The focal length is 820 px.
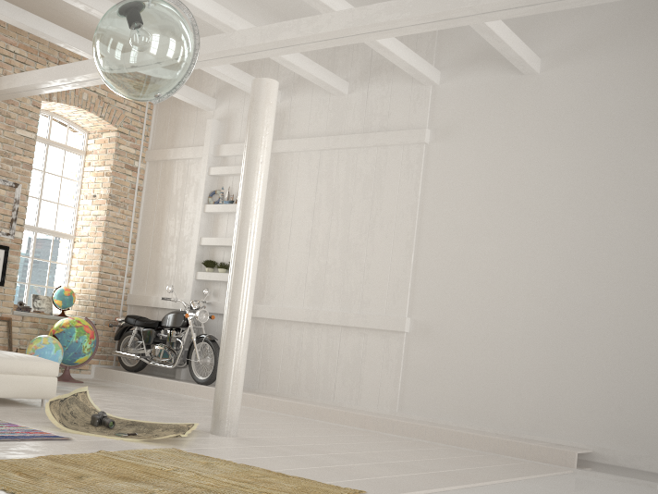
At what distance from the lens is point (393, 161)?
10.3 meters

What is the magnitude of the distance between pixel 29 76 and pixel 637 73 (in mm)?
6571

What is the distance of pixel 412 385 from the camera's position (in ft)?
31.9

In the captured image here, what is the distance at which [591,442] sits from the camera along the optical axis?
864cm

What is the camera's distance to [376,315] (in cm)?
1000

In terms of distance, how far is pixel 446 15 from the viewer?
666cm

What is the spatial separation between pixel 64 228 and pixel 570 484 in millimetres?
8015

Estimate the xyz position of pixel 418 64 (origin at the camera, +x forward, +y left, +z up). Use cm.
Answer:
(971, -98, 206)

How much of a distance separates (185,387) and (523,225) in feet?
15.3

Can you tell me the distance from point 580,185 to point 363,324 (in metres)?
2.82

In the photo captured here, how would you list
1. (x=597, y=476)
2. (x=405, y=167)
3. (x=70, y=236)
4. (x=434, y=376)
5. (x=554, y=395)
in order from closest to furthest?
(x=597, y=476) → (x=554, y=395) → (x=434, y=376) → (x=405, y=167) → (x=70, y=236)

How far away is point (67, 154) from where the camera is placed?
1207cm

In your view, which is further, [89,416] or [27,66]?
[27,66]

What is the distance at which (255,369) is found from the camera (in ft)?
35.7

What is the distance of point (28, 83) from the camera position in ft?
30.6

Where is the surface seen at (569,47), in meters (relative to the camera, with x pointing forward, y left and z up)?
(9.45, -2.52, 2.12)

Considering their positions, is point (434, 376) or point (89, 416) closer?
point (89, 416)

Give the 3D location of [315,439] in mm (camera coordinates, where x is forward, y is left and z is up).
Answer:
(7596, 123, -1772)

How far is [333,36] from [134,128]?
587 cm

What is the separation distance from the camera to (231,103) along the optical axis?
11.8 m

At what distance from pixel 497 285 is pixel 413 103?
2468mm

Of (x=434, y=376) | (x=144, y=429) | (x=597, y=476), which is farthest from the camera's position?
(x=434, y=376)
